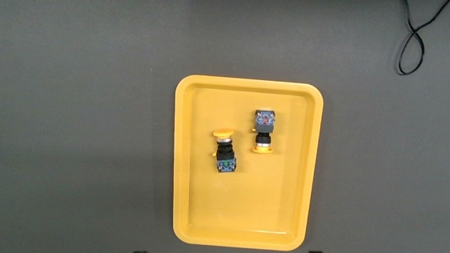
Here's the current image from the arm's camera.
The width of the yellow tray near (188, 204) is 10.5 inches.
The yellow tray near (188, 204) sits 25.0 inches from the camera.
